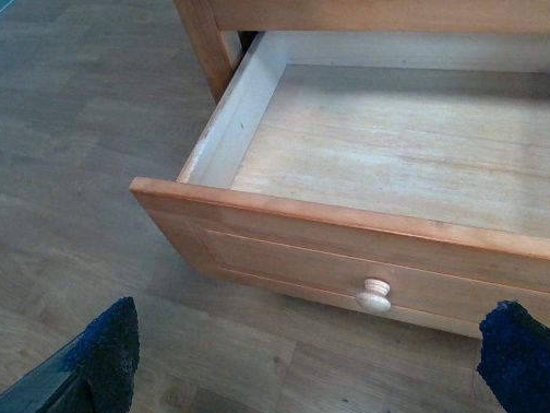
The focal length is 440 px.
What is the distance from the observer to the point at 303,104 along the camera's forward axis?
1.613ft

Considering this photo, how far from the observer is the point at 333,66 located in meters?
0.52

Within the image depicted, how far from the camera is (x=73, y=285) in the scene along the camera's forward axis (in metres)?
0.80

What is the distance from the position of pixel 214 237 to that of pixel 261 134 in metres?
0.17

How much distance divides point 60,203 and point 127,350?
3.122ft

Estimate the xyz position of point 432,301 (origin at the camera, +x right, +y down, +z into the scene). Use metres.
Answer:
(0.116, 0.069, 0.318)

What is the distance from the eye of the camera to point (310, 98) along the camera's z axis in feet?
1.62

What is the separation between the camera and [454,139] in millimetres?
424

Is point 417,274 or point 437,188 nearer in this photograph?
point 417,274

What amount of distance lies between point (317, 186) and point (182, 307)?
1.328 ft

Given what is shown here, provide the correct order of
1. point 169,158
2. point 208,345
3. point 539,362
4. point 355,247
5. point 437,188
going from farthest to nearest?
point 169,158 > point 208,345 > point 437,188 > point 355,247 > point 539,362

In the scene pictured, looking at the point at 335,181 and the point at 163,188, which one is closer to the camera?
the point at 163,188

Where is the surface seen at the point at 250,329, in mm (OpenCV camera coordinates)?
(-39, 193, 679)

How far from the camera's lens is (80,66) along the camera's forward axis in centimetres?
124.5

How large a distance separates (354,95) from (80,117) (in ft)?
2.80

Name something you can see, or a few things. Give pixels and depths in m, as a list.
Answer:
- open drawer (378, 234): 0.265 m

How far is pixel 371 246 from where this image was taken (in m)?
0.28

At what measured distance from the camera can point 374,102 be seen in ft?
1.55
